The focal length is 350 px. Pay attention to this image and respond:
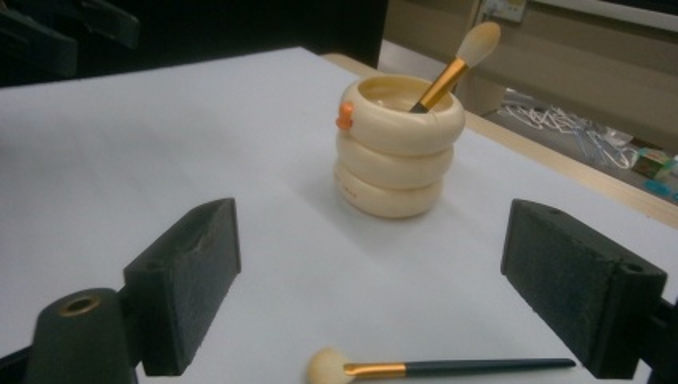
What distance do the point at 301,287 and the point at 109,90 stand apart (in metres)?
0.41

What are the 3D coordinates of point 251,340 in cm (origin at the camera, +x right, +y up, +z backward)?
(-5.4, -9.2, -21.5)

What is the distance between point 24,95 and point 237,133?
27.8 centimetres

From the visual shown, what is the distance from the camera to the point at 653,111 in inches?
50.49

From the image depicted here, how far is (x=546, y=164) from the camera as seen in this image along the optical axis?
453 millimetres

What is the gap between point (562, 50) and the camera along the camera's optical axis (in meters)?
1.41

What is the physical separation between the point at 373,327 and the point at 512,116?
234.1 cm

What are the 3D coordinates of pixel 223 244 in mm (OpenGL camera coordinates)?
(-29, -13, -88)

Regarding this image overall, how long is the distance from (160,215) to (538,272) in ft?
0.94

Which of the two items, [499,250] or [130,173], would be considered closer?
[499,250]

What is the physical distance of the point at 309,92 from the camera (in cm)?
51.7

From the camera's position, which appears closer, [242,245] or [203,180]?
[242,245]

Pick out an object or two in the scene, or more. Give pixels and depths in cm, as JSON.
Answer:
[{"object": "slim dark-handled makeup brush", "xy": [448, 368], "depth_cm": 20.5}, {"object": "white table", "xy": [162, 144], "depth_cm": 37.4}]

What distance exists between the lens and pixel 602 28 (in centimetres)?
128.7

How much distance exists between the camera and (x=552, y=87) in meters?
1.50

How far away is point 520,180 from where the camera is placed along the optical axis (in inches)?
15.01

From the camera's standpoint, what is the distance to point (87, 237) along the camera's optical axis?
267mm

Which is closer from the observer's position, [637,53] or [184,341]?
[184,341]
